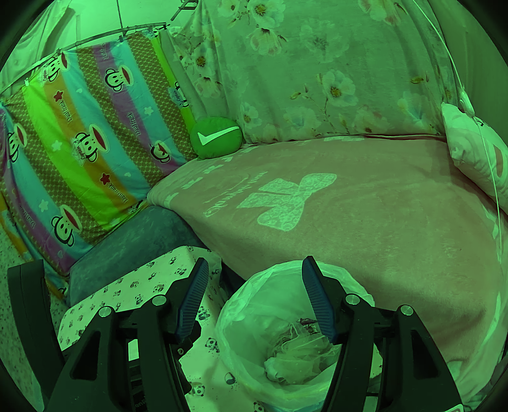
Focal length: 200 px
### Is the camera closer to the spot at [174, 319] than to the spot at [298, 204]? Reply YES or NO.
YES

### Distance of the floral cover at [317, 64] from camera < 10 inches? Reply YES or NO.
NO

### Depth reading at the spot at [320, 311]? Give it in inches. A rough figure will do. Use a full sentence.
Seen from the camera, the spot at [320, 311] lies at a depth of 3 inches.

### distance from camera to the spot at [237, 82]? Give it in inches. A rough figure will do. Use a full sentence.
Along the camera's viewing axis, the spot at [237, 82] is 37 inches out.

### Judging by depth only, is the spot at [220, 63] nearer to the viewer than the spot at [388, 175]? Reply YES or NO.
NO

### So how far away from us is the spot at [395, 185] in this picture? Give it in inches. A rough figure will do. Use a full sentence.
Along the camera's viewing axis, the spot at [395, 185] is 16 inches out.

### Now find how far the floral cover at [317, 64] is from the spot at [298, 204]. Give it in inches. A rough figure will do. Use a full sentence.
The actual distance between the spot at [298, 204] and the floral cover at [317, 64] is close to 26 inches.

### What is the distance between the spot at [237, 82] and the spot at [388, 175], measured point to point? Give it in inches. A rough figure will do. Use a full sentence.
A straight line from the spot at [237, 82] to the spot at [388, 175] would be 37 inches long.

